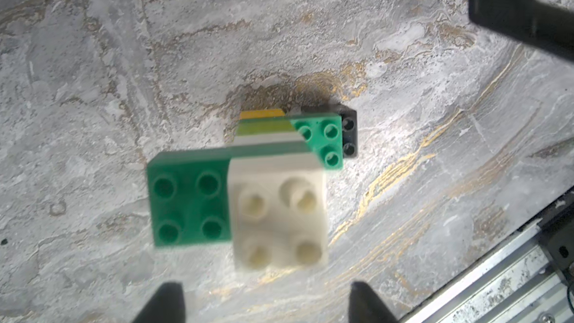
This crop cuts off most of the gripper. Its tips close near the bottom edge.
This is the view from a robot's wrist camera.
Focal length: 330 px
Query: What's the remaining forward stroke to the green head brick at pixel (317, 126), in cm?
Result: Roughly 13.0 cm
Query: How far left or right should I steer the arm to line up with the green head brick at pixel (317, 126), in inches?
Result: 1.3 in to the right
